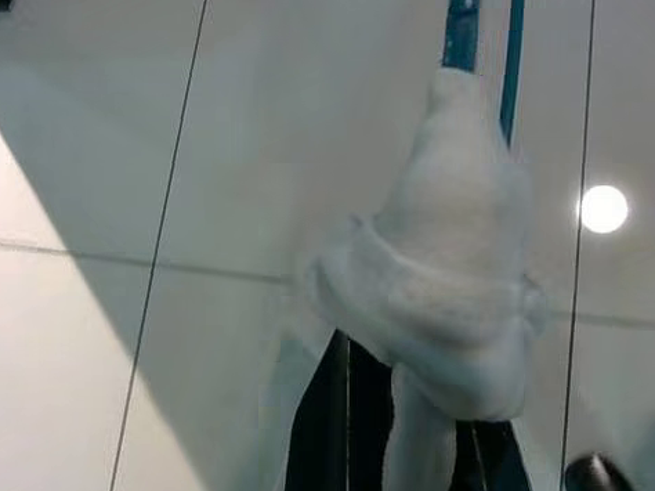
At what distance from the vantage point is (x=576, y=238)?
62.8 centimetres

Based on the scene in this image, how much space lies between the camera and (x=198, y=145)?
782 millimetres

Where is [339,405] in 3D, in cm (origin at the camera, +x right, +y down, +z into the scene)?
(0.2, 2.1, 7.2)

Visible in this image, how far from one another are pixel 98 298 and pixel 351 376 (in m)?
0.741

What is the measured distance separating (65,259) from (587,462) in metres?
0.690

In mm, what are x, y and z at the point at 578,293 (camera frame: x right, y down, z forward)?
(284, 55, 619)

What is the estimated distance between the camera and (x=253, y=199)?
0.757m

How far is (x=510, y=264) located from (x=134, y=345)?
2.357 feet

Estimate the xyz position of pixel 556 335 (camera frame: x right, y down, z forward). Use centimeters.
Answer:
(25.7, 10.1, 61.6)

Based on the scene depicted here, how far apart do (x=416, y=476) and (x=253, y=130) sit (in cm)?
74.0

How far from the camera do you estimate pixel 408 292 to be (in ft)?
0.213

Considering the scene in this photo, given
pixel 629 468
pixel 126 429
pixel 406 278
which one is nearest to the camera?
pixel 406 278

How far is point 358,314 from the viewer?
0.067 m

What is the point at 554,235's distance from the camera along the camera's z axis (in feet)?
2.070

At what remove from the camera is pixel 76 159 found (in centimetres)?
79.6

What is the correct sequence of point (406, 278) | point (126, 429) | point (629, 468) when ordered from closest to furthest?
point (406, 278) → point (629, 468) → point (126, 429)

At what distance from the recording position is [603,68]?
2.168 feet

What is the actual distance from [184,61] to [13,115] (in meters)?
0.262

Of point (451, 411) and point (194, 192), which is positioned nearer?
point (451, 411)

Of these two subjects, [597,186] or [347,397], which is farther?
[597,186]

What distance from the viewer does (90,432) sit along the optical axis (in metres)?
0.721

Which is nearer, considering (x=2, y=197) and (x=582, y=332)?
(x=582, y=332)

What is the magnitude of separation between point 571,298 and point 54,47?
0.795 meters
